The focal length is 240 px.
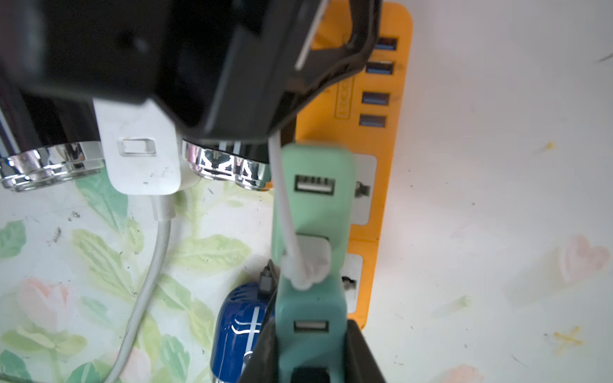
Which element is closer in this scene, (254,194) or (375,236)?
(375,236)

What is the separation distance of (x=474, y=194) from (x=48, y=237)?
29.8 centimetres

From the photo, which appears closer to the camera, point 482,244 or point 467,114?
point 467,114

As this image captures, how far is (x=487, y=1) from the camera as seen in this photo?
0.435ft

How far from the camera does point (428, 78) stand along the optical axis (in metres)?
0.142

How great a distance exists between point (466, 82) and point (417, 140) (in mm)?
42

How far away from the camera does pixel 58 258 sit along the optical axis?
0.562 feet

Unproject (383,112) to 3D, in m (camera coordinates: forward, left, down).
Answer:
(0.115, -0.038, -0.035)

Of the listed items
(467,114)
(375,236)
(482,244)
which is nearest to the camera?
(375,236)

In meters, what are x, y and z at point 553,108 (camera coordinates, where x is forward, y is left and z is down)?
(0.146, -0.154, -0.048)

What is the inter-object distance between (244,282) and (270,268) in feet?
0.085

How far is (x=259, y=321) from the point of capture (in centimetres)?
15.0

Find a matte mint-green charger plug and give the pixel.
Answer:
[318,202]

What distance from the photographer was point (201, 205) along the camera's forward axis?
0.529 feet

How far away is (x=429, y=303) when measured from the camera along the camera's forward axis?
0.586 ft

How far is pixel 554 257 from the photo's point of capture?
169 mm

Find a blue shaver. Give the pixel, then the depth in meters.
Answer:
(235, 326), 0.149 meters

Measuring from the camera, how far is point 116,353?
19.1cm

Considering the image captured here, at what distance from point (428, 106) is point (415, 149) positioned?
0.082 ft
